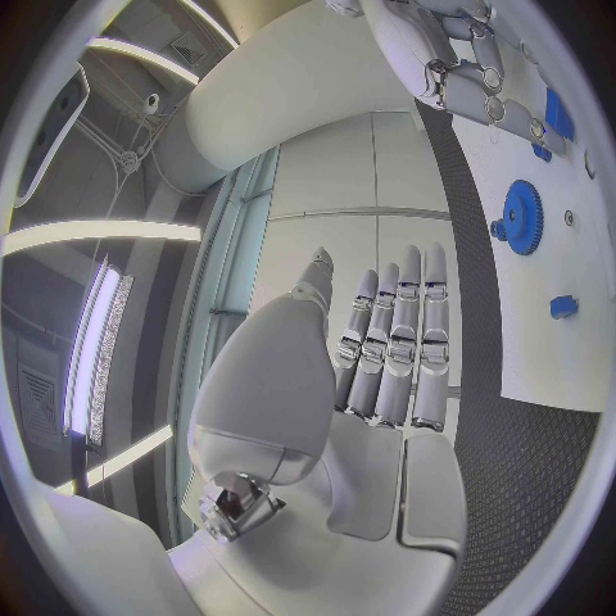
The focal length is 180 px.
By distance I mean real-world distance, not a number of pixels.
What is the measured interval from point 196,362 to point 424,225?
2.152m

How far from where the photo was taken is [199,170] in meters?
1.192

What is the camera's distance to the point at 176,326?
4.331ft

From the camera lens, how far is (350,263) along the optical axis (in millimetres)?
959

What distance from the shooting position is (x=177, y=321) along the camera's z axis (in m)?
1.325

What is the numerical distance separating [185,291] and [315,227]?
1.255m

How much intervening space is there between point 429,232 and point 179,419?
238.2 centimetres

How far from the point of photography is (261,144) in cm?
111.1

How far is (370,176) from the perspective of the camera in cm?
97.1

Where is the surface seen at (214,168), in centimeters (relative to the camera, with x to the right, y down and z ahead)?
(-86.7, -103.5, 123.2)

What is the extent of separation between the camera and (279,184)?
1.278 metres

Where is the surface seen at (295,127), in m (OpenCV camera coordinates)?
(-0.114, -1.094, 1.017)

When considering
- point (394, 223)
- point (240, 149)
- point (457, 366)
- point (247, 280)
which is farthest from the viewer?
point (247, 280)

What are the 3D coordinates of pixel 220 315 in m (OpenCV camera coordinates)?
(-1.016, 0.028, 1.792)

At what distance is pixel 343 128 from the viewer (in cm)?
110.5

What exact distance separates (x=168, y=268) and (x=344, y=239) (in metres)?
1.712

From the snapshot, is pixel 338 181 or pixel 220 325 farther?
pixel 220 325

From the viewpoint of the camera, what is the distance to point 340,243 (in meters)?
1.001

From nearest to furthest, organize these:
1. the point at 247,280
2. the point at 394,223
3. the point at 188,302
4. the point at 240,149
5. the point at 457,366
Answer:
the point at 457,366 → the point at 394,223 → the point at 240,149 → the point at 188,302 → the point at 247,280

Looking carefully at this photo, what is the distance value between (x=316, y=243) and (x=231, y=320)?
1160mm

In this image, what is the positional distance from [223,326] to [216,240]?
2.492ft

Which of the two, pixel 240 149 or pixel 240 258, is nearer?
pixel 240 149
